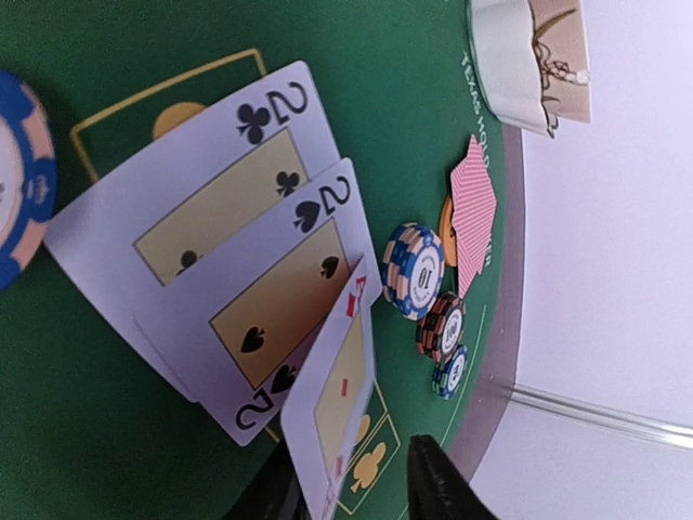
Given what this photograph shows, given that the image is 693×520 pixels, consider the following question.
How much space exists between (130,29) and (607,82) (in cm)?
38.6

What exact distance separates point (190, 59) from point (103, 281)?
0.056 metres

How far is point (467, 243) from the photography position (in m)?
0.224

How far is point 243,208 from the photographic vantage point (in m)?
0.097

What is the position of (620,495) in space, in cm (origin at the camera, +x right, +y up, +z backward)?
(44.9, -39.7, -40.7)

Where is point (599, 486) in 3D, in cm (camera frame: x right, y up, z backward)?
(41.7, -38.7, -43.7)

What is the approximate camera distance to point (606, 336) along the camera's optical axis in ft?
1.440

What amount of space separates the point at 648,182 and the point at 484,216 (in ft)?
0.764

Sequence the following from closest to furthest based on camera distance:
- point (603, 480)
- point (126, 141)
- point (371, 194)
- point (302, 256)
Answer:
point (126, 141) < point (302, 256) < point (371, 194) < point (603, 480)

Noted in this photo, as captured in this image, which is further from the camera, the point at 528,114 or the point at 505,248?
the point at 505,248

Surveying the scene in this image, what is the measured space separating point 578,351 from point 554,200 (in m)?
0.263

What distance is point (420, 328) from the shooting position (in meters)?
0.195

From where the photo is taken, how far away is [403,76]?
148mm

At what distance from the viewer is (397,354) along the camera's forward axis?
18.4 cm

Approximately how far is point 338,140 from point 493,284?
238 millimetres

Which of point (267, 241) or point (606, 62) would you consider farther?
point (606, 62)

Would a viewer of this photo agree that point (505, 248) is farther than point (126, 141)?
Yes

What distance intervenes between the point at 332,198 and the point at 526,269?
0.421m

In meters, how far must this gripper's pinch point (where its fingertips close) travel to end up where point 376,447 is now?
0.109

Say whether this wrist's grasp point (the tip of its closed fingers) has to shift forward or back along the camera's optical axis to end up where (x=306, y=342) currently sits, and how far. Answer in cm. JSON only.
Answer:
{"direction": "forward", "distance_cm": 3.4}

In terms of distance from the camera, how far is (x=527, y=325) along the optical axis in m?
0.519

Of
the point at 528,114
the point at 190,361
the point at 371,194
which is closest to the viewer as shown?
the point at 190,361

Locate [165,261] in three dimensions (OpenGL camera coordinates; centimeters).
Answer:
(-4.5, -0.1, -8.0)

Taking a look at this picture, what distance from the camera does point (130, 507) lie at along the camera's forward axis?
0.248ft

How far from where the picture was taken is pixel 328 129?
0.384 ft

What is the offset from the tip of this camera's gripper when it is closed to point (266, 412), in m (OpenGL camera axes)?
(-0.030, 0.002, -0.023)

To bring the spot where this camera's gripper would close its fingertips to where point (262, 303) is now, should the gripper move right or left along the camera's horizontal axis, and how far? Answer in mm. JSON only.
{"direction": "left", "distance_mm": 28}
